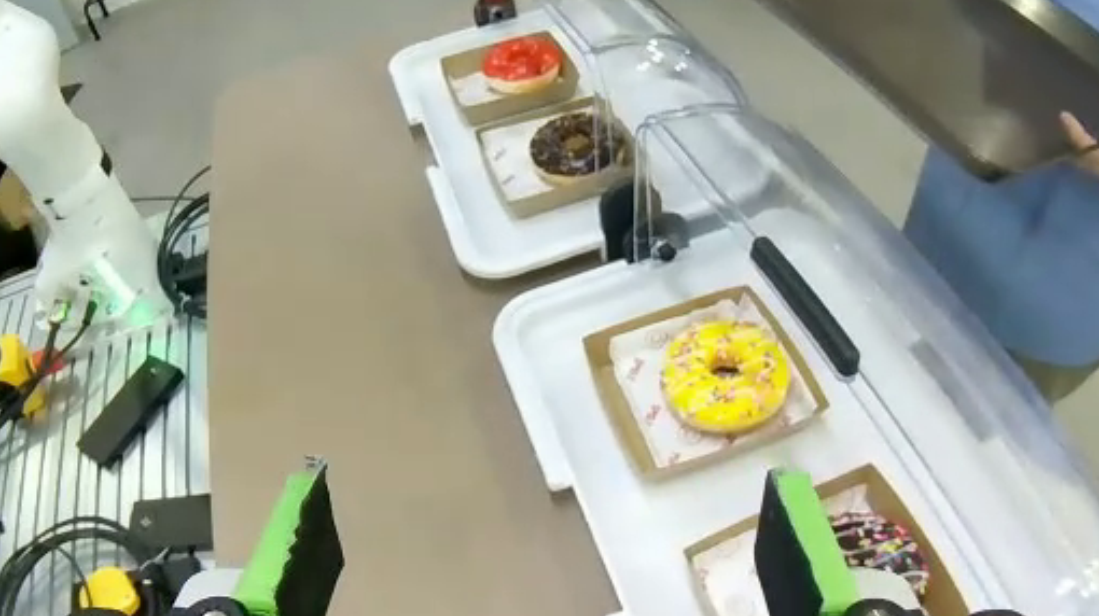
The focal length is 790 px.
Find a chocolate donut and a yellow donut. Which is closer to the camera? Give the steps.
Chocolate donut: at (576, 145), depth ≈ 76.7 cm
Yellow donut: at (725, 378), depth ≈ 56.6 cm
Depths: 56.6 < 76.7
Answer: yellow donut
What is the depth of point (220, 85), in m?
2.903
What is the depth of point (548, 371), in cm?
60.4
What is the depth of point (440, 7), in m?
3.025
